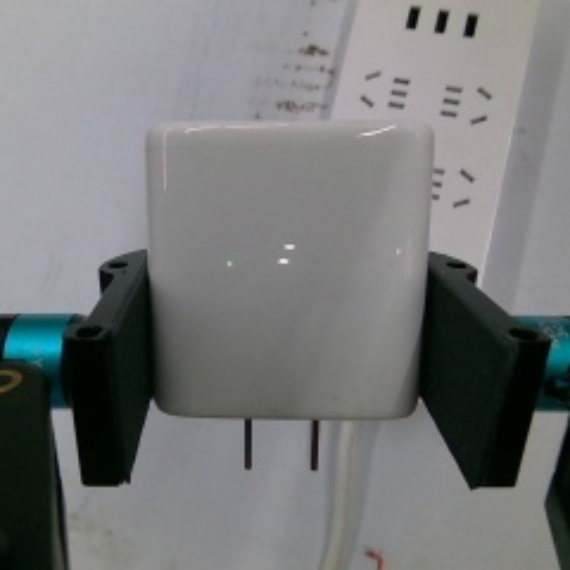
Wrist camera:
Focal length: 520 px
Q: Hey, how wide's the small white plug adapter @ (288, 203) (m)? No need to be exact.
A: Approximately 0.05 metres.
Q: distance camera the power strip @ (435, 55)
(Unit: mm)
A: It's 258 millimetres away.
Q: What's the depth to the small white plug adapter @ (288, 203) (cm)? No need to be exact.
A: The depth is 9 centimetres.
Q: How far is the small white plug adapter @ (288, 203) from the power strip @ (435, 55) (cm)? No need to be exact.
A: They're about 22 centimetres apart.
